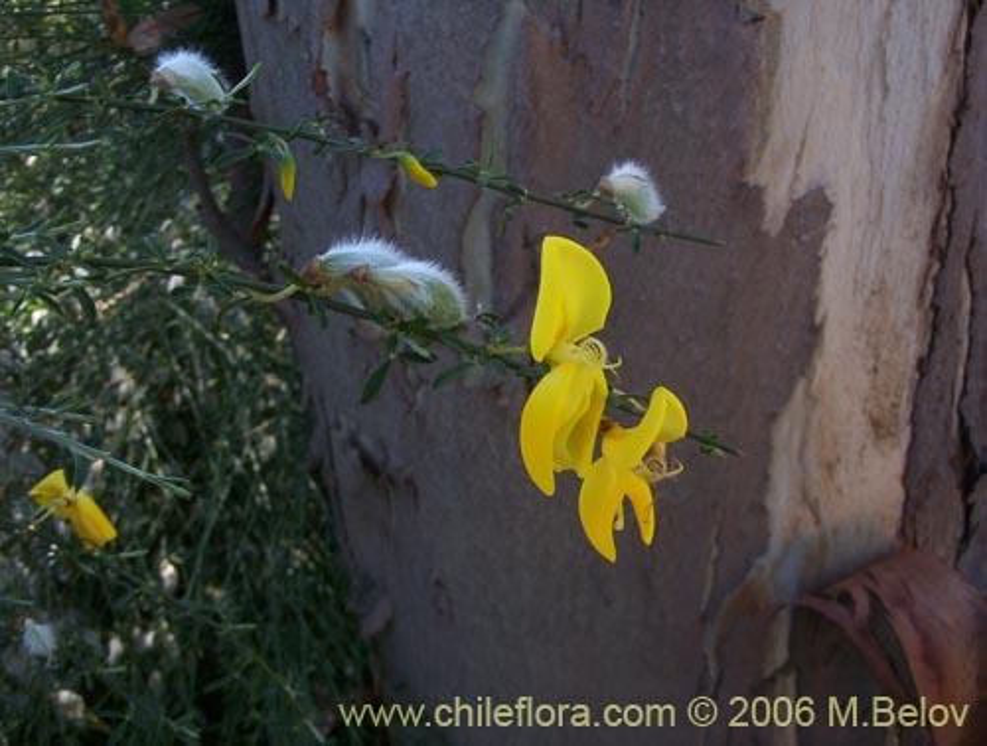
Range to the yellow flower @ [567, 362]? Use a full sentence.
The yellow flower @ [567, 362] lies at roughly 29.7 centimetres from the camera.
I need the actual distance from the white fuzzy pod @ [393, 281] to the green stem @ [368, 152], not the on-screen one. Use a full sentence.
The Euclidean distance from the white fuzzy pod @ [393, 281] to the green stem @ [368, 152] measures 4.5 centimetres.
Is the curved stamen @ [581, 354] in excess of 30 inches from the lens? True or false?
false
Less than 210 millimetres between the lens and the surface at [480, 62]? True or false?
false
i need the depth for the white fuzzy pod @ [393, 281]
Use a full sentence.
Measured from the camera, the white fuzzy pod @ [393, 281] is 30.6 centimetres away.
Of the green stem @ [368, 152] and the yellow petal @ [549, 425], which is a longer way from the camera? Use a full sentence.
As for the green stem @ [368, 152] and the yellow petal @ [549, 425], the farther away is the green stem.
